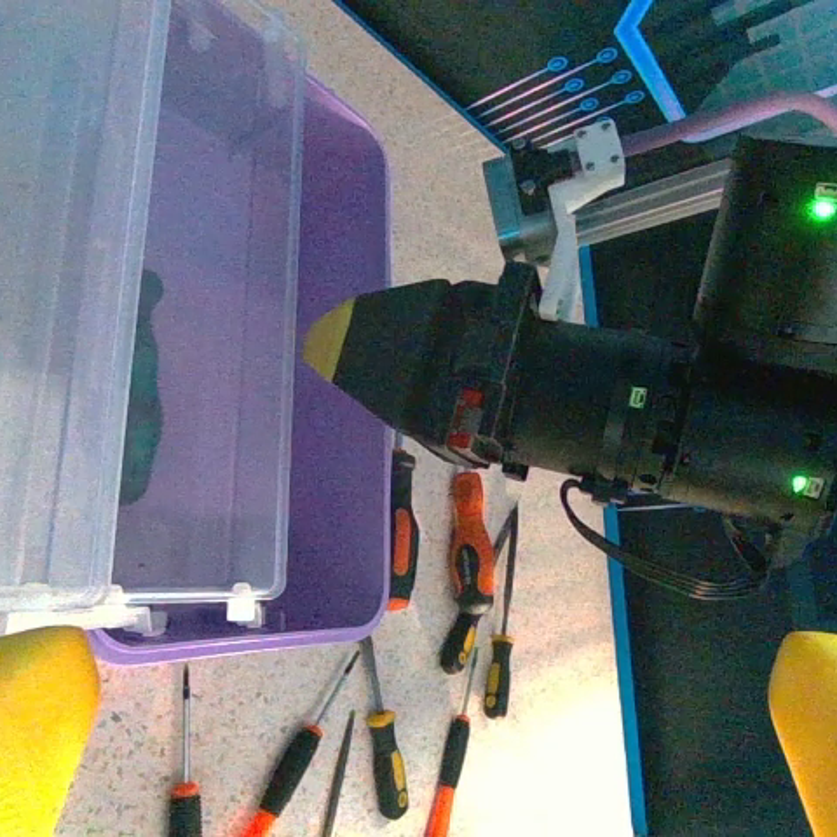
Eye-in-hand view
From fingertips to the black-and-orange screwdriver at (469,550), what's the distance?
~404 mm
How far must I translate sideways so my jaws align with the purple tub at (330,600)?
50 mm left
From this vantage point, how far off is the purple tub?
~332 mm
